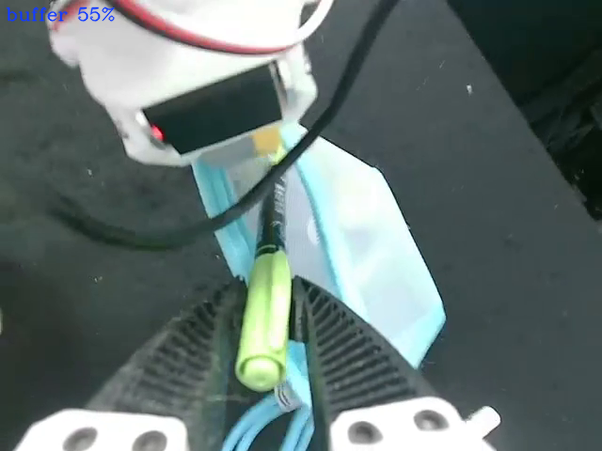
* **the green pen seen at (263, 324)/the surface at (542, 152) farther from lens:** the surface at (542, 152)
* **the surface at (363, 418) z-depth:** 3.0 inches
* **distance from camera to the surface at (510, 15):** 25.1 inches
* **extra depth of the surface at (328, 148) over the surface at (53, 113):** 2.4 inches
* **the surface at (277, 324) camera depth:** 4.4 inches
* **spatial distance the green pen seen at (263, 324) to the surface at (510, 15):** 27.7 inches
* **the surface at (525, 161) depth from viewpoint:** 16.6 inches
